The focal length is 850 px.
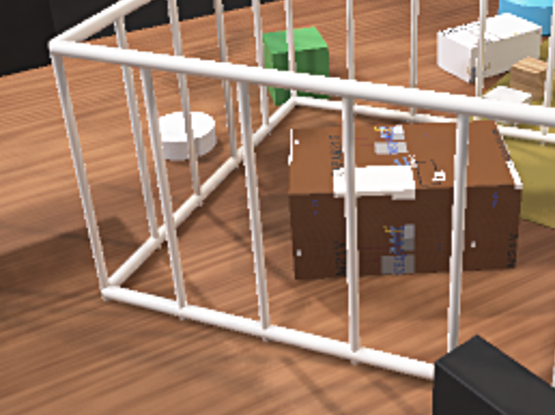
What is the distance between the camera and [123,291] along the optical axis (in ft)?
1.603

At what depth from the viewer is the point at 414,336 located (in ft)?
1.483

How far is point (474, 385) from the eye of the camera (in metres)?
0.357

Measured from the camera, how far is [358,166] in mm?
486

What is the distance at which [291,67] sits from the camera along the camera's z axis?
2.202ft

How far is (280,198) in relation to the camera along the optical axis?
576 millimetres

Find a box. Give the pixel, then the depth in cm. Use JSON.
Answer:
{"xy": [500, 46], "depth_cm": 70.4}

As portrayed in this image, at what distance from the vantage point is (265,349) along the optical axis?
453mm
